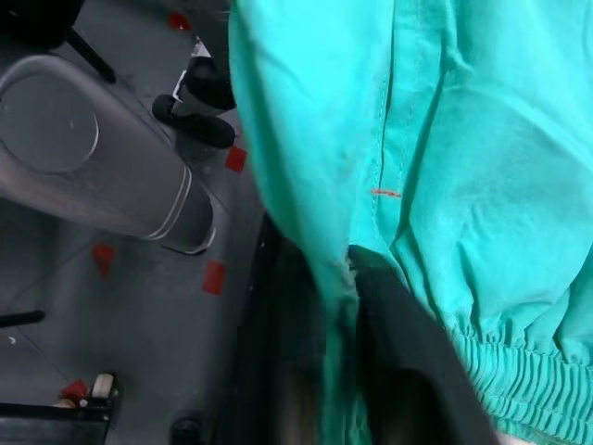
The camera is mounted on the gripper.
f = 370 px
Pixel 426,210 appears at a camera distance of 97 mm.
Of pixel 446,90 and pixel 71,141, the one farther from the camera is pixel 71,141.
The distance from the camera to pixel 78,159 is 206 mm.
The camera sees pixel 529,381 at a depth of 100 mm.
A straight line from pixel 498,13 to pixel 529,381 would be 102 mm long.
